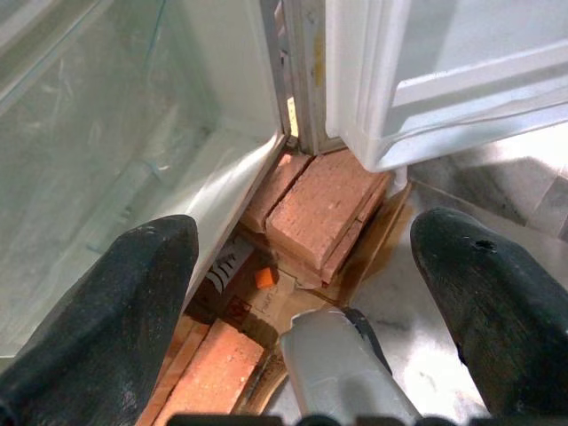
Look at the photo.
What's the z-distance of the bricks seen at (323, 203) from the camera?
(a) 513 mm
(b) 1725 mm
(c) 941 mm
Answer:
a
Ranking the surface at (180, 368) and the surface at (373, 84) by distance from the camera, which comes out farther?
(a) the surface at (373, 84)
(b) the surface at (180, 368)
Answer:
b
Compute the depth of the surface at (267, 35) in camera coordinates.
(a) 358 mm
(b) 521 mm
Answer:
a
